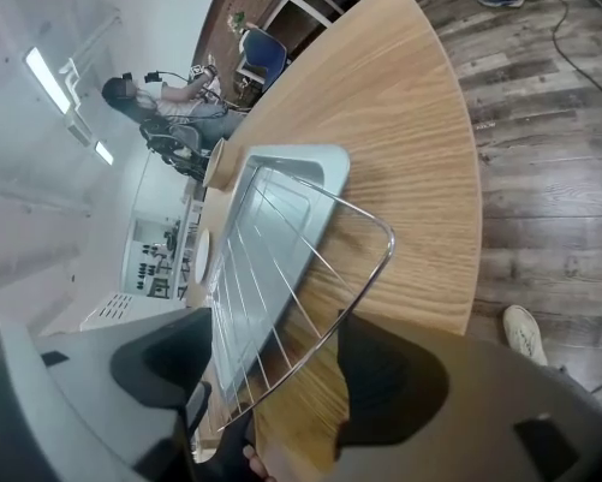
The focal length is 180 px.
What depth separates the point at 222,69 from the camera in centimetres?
198.3

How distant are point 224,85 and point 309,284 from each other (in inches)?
149.78

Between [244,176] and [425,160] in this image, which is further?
[244,176]

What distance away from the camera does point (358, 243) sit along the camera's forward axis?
110mm

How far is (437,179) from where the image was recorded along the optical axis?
0.077 m

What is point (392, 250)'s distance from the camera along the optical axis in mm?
91

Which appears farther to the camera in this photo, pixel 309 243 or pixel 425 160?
pixel 309 243

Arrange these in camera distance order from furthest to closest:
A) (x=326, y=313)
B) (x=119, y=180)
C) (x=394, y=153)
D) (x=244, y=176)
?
(x=119, y=180) → (x=244, y=176) → (x=326, y=313) → (x=394, y=153)

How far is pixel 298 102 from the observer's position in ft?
0.629

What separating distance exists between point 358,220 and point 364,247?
0.017 metres

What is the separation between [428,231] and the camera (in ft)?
0.260

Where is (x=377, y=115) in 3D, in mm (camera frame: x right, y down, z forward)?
(56, -84, 105)

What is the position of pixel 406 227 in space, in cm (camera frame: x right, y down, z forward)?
(5.4, -0.6, 8.8)

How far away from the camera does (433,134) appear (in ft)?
0.254

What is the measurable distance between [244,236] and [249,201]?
0.054 meters

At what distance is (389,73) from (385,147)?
0.063 meters

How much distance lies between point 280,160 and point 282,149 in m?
0.012

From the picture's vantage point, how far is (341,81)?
0.134 meters

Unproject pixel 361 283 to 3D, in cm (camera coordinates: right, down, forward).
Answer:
(3.5, 2.5, 10.5)

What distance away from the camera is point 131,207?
12.255ft

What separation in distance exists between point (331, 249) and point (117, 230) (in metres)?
6.215

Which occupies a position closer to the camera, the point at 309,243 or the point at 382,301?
the point at 382,301

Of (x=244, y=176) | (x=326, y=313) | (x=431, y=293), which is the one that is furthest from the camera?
(x=244, y=176)
